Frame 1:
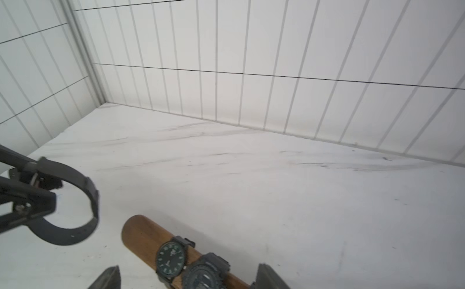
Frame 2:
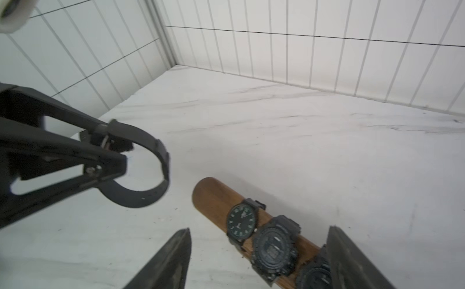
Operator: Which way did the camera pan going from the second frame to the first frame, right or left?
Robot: Right.
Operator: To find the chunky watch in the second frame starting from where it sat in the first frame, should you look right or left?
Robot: Right.
